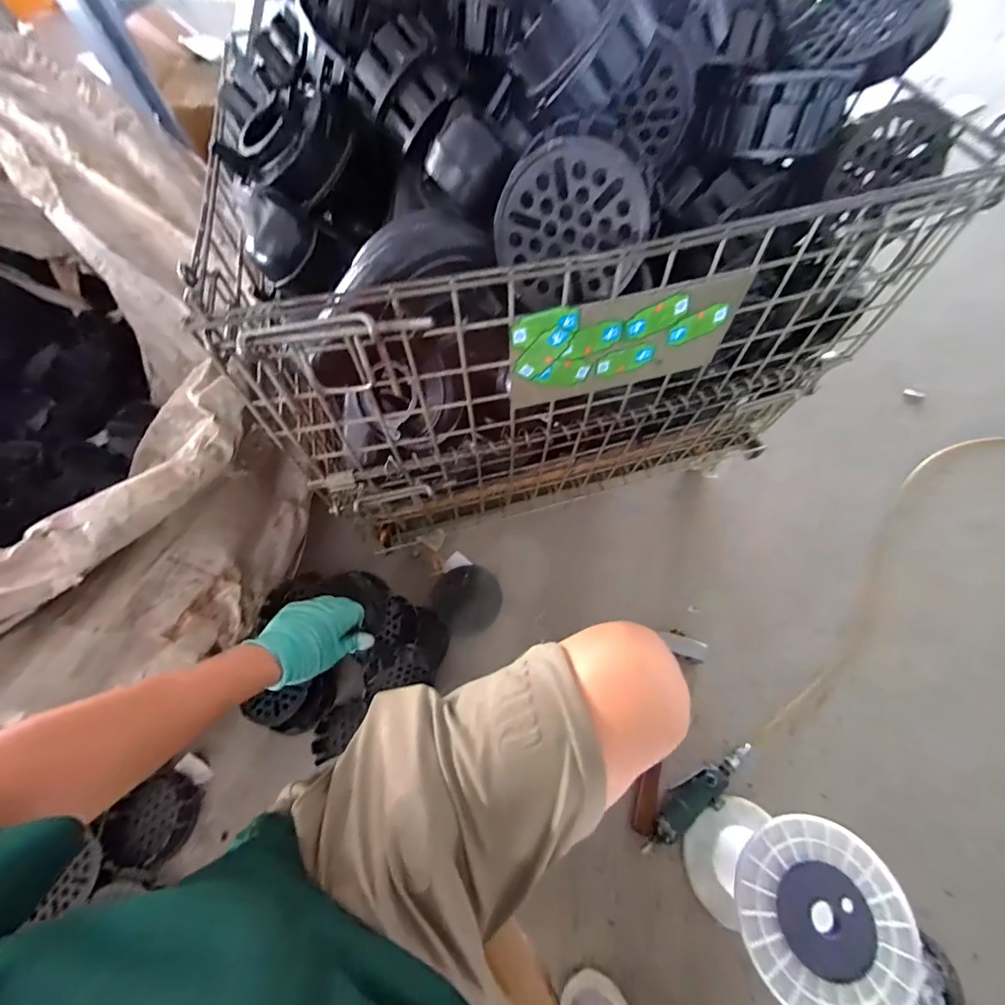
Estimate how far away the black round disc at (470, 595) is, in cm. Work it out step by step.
Edge pixels: (428, 600), (502, 600)
Physical size: about 15.2 cm
Size in the image = 502 - 428 = 74 px
Focal length: about 430 px
Distance = focal length * physical size / size in the image = 430 * 15.2 / 74 = 88.3 cm
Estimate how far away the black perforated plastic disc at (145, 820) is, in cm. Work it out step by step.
Edge pixels: (103, 861), (200, 786)
Physical size: about 20.6 cm
Size in the image = sqrt((200 - 103)^2 + (861 - 786)^2) = 123 px
Distance = focal length * physical size / size in the image = 430 * 20.6 / 123 = 72.0 cm
